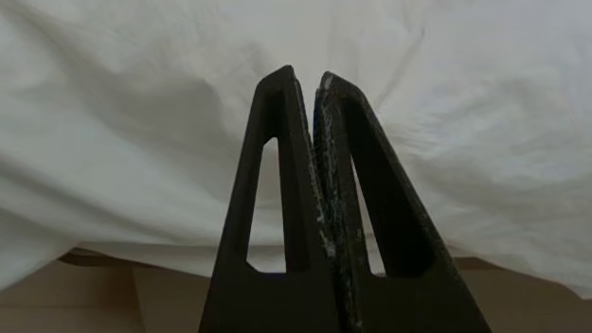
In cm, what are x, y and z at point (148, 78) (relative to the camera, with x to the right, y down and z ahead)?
(-9.9, -5.9, 40.1)

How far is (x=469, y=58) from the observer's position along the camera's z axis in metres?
0.406

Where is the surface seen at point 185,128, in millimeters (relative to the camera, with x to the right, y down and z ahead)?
(-78, -27, 425)

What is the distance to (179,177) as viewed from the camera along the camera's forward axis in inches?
18.29

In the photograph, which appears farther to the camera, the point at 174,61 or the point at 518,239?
the point at 518,239

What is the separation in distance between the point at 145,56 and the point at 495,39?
232 mm

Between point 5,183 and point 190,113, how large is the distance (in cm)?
14.2

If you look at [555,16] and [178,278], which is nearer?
[555,16]

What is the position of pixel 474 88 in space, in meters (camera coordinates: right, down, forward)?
(0.117, -0.052, 0.406)

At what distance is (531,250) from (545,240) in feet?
0.049

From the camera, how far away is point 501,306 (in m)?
0.805

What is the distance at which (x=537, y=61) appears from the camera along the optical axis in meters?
0.402

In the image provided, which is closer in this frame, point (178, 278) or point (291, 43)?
point (291, 43)

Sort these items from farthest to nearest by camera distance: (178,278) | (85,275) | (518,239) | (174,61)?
(85,275) > (178,278) > (518,239) > (174,61)

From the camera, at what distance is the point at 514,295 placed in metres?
0.790

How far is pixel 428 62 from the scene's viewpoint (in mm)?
407

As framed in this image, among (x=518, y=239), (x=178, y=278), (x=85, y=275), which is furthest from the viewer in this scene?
(x=85, y=275)

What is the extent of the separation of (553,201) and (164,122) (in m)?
0.277

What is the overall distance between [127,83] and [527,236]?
0.313 metres

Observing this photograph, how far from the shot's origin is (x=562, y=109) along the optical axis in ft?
1.326

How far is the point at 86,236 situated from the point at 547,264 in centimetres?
36.1

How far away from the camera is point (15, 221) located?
498 millimetres

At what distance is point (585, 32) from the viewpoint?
0.400m
